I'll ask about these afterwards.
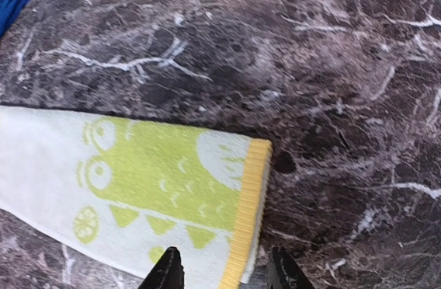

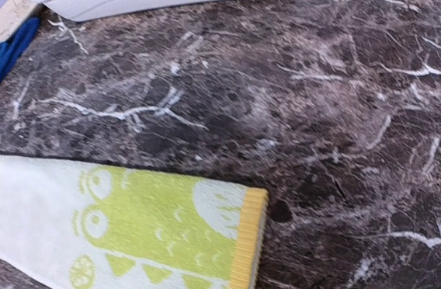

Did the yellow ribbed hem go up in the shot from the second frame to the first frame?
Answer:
Yes
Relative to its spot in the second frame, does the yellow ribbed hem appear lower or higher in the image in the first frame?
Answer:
Higher
